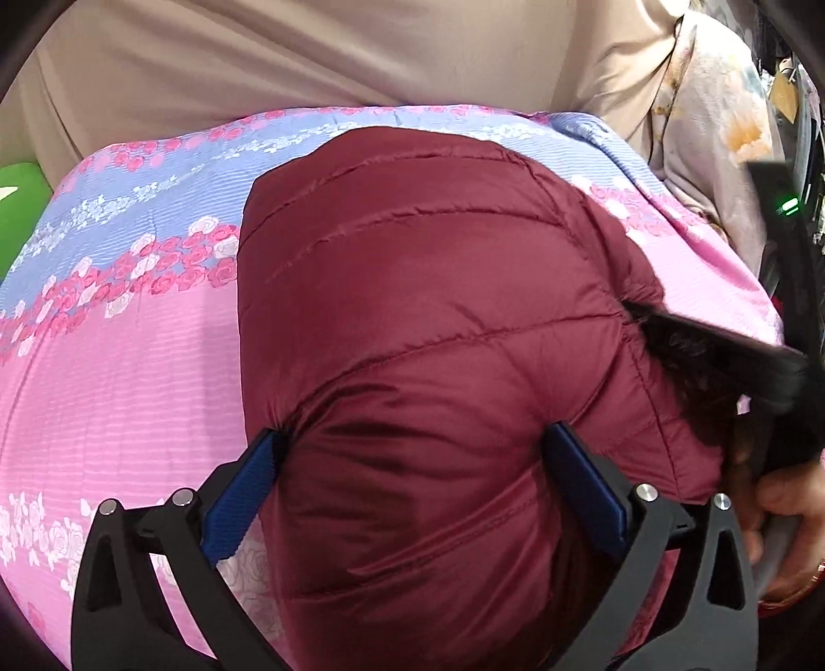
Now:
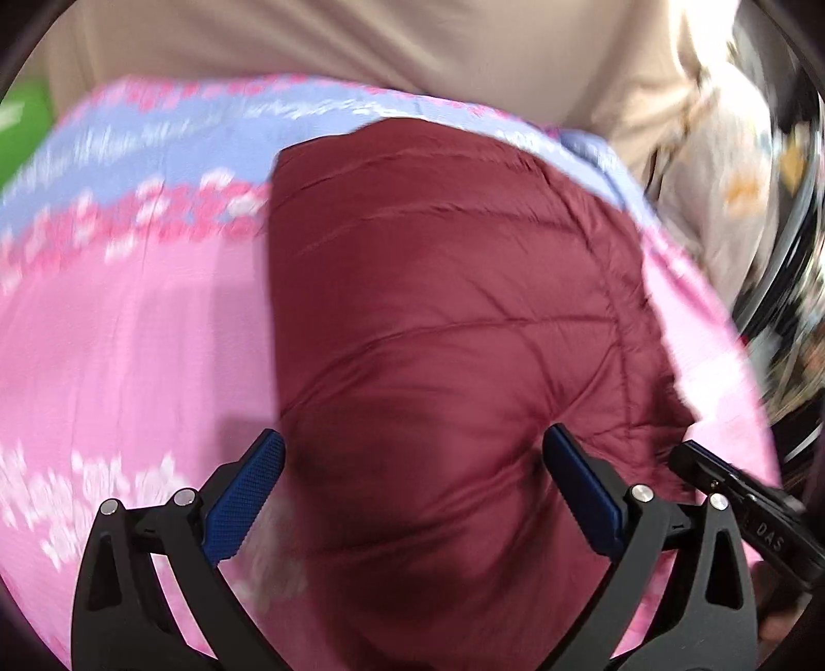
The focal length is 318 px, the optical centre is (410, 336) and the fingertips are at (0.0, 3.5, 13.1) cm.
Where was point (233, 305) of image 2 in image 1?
[219, 347]
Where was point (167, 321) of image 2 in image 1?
[161, 369]
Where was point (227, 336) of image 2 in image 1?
[214, 379]
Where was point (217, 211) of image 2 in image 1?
[204, 257]
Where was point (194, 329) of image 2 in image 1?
[184, 374]
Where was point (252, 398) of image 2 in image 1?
[237, 439]
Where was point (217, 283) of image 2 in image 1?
[204, 327]
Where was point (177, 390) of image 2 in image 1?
[170, 437]
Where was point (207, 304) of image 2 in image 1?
[195, 348]
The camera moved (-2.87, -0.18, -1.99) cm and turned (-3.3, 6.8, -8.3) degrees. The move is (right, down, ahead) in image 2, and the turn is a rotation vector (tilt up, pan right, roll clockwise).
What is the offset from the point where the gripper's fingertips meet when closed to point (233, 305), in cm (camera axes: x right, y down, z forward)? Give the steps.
Match in image 1: (219, 347)
Lens distortion: too large to triangulate
Depth ≈ 18.4 cm
Right of the camera ≈ -11.6 cm
Down from the camera ≈ -2.1 cm
Offset = (right, down, depth) − fingertips = (-11.6, -2.1, 18.4) − (0.0, 3.5, 13.1) = (-11.6, -5.6, 5.3) cm
Between the fingers? no
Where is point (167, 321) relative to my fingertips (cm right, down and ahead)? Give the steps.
Match in image 1: (161, 369)
Lens distortion: too large to triangulate
Depth ≈ 16.3 cm
Right of the camera ≈ -15.9 cm
Down from the camera ≈ -1.0 cm
Offset = (right, down, depth) − fingertips = (-15.9, -1.0, 16.3) − (0.0, 3.5, 13.1) = (-15.9, -4.5, 3.2) cm
Between the fingers? no
